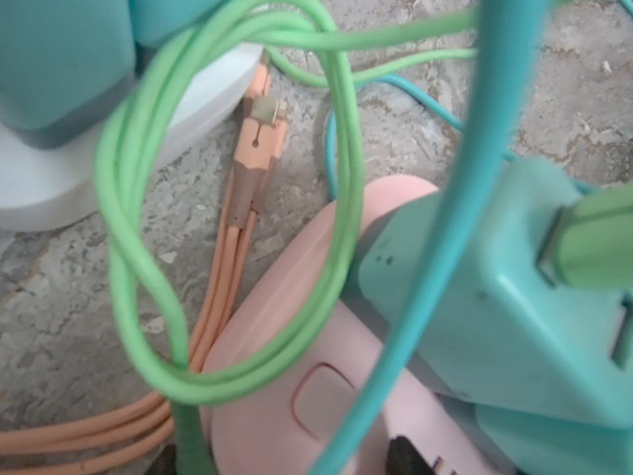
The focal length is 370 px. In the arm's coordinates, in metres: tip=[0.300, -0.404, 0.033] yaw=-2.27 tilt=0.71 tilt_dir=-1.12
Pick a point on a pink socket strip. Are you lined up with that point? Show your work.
Pink socket strip: at (252, 441)
Where the gripper would land, going straight down: (282, 461)
Gap right in the image ≈ -0.009 m
Gap up in the image ≈ 0.006 m
Image right, in the arm's axes = (cos(yaw), sin(yaw)) = (cos(-2.27), sin(-2.27)) = (-0.644, -0.765)
Image up, in the arm's axes = (-sin(yaw), cos(yaw)) = (0.765, -0.644)
Move = gap right * image right + gap up * image up = -0.009 * (-0.644, -0.765) + 0.006 * (0.765, -0.644) = (0.010, 0.003) m
New position = tip + move = (0.300, -0.404) + (0.010, 0.003) = (0.310, -0.401) m
Distance to move = sqrt(0.010^2 + 0.003^2) = 0.010 m
Lined up (within 0.02 m)? 0.010 < 0.02, so yes
